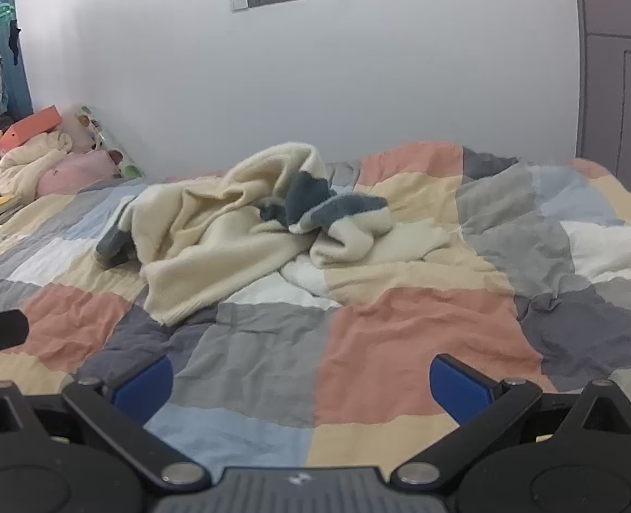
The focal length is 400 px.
Depth to the point at (145,89), please. Use m. Return JSON.
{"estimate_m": 1.86}

Estimate how far from the lens the point at (404,33) is. Use m. Return JSON.
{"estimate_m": 1.53}

I'm wondering how far the point at (361,110) is from the quilt at pixel (404,338). Use m. Return JSON.
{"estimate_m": 1.52}

